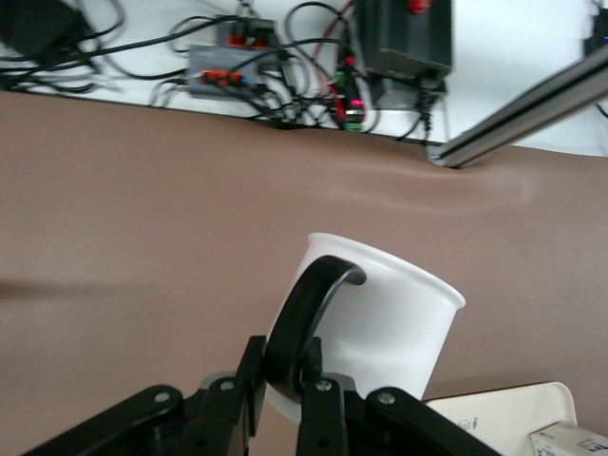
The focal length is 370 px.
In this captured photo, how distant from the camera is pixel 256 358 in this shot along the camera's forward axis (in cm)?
14.1

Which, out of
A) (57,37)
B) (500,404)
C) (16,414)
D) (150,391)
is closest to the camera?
(150,391)

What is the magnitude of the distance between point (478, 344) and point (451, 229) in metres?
0.190

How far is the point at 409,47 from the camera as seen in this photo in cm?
52.0

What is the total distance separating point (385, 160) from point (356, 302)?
469 millimetres

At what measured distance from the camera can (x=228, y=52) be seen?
1.635ft

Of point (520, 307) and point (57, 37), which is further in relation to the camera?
point (520, 307)

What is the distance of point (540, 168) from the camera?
2.319 feet

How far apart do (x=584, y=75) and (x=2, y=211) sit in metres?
0.671

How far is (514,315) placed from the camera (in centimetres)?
62.4

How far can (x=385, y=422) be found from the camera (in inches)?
4.06

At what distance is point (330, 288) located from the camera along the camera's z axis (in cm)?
14.6

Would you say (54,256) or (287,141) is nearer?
(54,256)

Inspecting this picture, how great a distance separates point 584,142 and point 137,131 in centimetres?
85.4

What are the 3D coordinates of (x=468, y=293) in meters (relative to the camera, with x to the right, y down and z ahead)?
(0.266, 0.100, 0.603)

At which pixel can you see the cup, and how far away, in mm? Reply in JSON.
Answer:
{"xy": [389, 314], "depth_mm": 164}

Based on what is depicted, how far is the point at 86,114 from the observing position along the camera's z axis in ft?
1.534

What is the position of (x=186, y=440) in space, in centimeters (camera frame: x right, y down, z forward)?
(-2.8, 4.9, 8.6)
